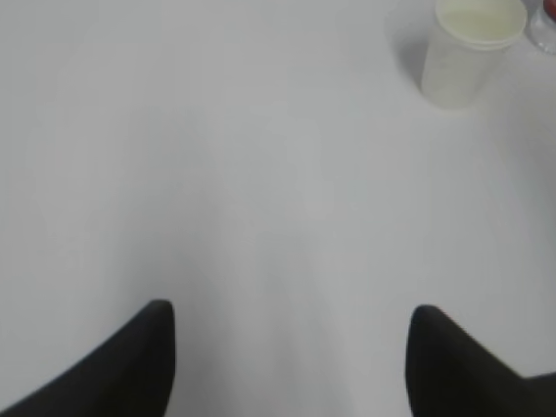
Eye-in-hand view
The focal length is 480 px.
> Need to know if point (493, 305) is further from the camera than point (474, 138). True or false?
False
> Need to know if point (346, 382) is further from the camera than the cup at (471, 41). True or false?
False
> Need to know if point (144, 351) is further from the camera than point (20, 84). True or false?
False
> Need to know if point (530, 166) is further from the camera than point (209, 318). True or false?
True
